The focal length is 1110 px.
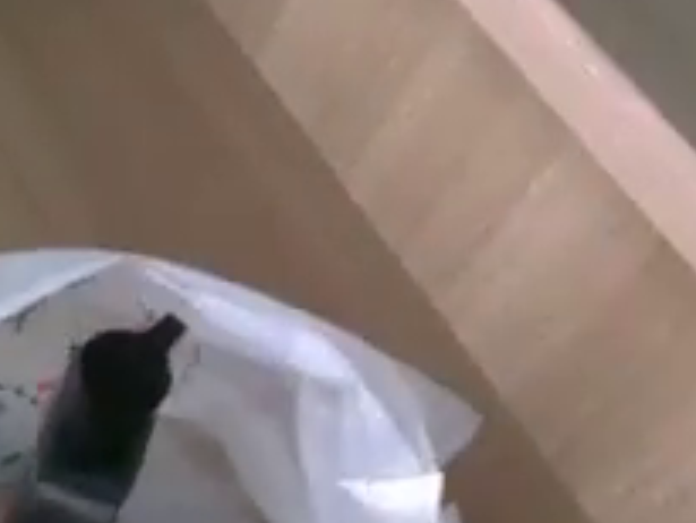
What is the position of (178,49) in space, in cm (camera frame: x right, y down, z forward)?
(-9.7, -11.9, 62.7)

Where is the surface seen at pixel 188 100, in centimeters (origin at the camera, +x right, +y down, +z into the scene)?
(-8.8, -8.7, 60.4)

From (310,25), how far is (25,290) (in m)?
0.288

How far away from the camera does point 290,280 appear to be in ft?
1.793

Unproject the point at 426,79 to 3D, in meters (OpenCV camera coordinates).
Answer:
(0.036, -0.087, 0.542)

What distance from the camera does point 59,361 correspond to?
0.393 m

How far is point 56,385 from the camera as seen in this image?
1.319 feet

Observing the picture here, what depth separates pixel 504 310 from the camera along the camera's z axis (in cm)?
53.3

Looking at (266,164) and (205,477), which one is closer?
(205,477)

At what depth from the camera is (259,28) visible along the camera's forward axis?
0.628 meters

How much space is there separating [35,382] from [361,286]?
203 mm

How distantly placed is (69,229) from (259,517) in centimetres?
16.7

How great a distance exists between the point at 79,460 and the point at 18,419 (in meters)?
0.063

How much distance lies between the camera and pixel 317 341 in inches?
13.90

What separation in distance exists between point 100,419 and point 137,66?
0.298 metres

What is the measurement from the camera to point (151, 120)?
582mm

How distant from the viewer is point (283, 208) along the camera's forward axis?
0.575 meters

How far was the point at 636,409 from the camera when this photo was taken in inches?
19.61

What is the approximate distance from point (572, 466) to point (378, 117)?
199mm
